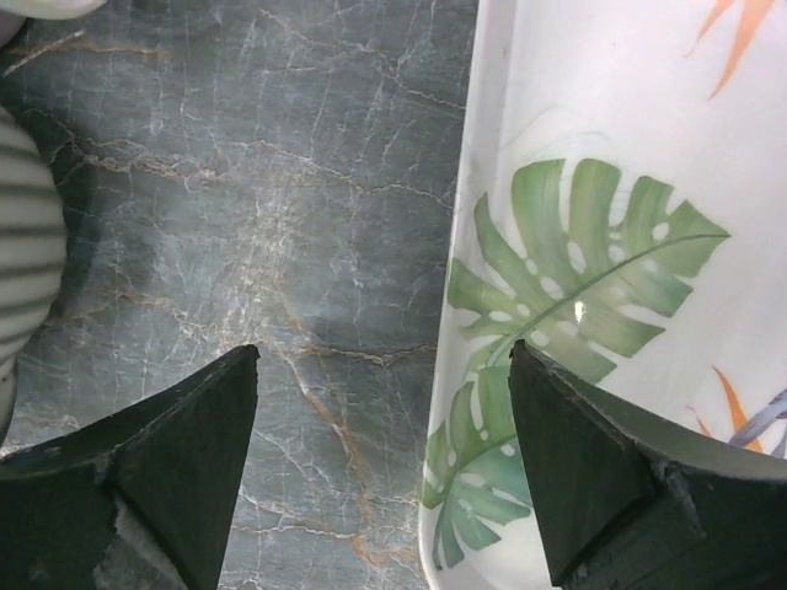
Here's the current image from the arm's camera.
**how far do I still have to push forward to be even with the leaf-print tray at (668, 116)**
Ignoring sideways offset, the leaf-print tray at (668, 116) is ahead of the fingertips along the gripper's axis by 5.9 cm.

**Where is the leaf-print tray at (668, 116) left-right relative to the gripper fingers, and how far?**
The arm's lateral step to align the jaws with the leaf-print tray at (668, 116) is 8.5 cm right.

